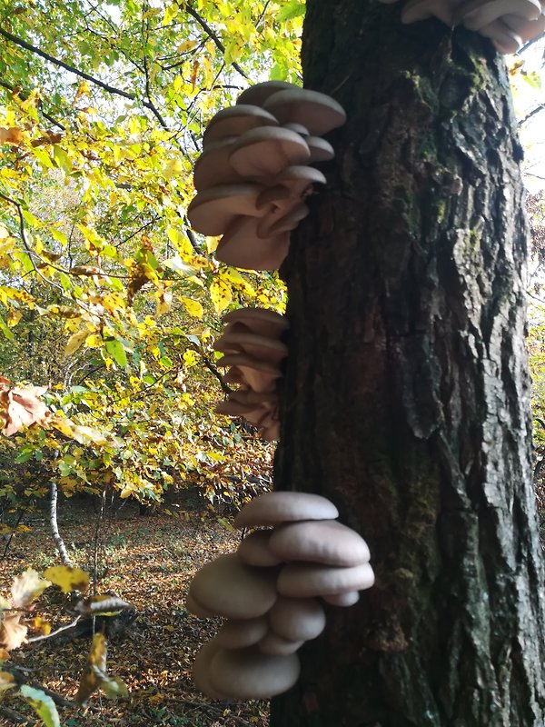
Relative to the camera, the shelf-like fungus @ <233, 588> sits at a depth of 61.4cm.
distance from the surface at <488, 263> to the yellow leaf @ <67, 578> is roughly 58.7cm
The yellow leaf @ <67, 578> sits 74.1cm from the camera.
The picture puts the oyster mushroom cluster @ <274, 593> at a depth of 62.1cm.
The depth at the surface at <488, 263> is 67.0cm.
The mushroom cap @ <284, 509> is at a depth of 60.5cm.
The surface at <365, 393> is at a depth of 64.8cm.
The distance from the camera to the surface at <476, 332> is 64.6cm.
